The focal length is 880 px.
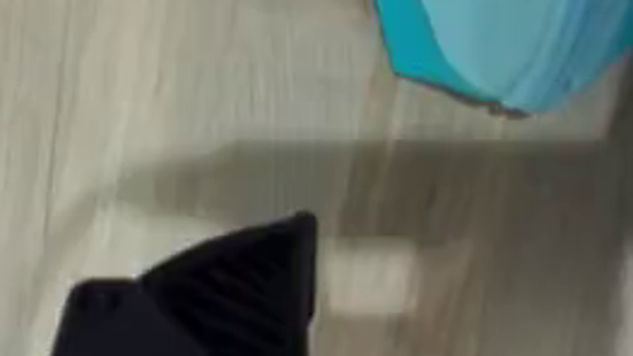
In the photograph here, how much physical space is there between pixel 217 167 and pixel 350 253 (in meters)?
0.05

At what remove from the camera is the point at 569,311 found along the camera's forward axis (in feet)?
0.87

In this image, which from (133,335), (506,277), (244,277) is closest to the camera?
(133,335)

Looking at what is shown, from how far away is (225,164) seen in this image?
276 mm

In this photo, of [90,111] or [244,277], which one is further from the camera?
[90,111]

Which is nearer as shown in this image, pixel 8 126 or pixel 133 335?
pixel 133 335

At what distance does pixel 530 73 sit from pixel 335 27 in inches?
3.08

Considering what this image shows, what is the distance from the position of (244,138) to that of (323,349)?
0.232ft

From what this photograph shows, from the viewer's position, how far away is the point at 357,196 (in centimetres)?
27.2

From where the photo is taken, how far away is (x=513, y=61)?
0.22 m

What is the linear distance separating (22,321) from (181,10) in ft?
0.37

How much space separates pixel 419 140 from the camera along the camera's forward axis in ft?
0.89

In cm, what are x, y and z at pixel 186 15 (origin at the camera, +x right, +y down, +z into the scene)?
(-4.1, -5.1, 27.9)

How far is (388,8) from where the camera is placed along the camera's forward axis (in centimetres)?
25.7

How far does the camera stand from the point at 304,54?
0.28 metres

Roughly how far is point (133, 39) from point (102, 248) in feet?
0.22

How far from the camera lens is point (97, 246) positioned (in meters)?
0.28

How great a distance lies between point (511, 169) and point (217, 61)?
9.7 cm

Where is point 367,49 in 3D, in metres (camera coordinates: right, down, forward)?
(0.016, -0.040, 0.273)

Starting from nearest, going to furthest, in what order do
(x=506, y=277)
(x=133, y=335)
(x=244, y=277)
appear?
(x=133, y=335) < (x=244, y=277) < (x=506, y=277)

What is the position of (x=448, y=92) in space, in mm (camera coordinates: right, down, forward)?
(41, -26, 270)

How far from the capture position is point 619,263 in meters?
0.26
